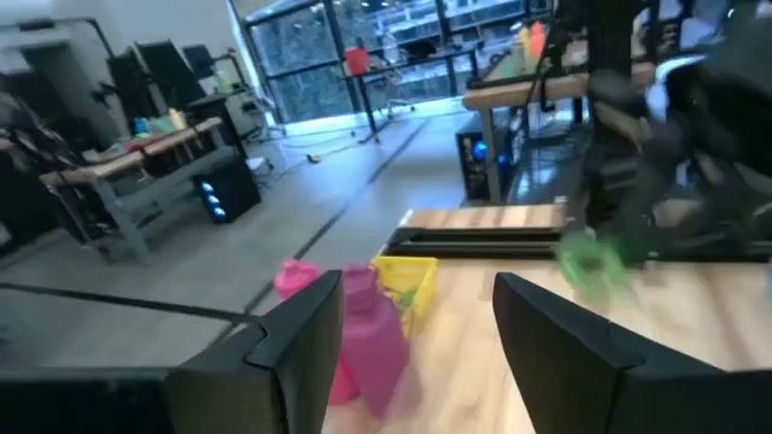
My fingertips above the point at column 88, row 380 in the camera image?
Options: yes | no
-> yes
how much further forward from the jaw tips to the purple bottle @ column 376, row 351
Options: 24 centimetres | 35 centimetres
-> 24 centimetres
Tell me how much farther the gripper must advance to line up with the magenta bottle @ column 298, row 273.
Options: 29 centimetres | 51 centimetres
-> 29 centimetres
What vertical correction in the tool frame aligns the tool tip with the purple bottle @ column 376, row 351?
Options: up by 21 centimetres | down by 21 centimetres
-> down by 21 centimetres
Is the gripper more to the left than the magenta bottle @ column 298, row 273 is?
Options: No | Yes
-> No
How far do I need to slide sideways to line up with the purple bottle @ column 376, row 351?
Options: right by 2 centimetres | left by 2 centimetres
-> left by 2 centimetres
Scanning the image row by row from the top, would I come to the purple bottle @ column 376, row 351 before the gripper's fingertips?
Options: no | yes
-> no
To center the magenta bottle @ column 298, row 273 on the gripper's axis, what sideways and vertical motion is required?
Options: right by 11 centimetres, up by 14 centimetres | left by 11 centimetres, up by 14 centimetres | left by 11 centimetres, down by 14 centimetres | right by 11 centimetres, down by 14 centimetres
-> left by 11 centimetres, down by 14 centimetres
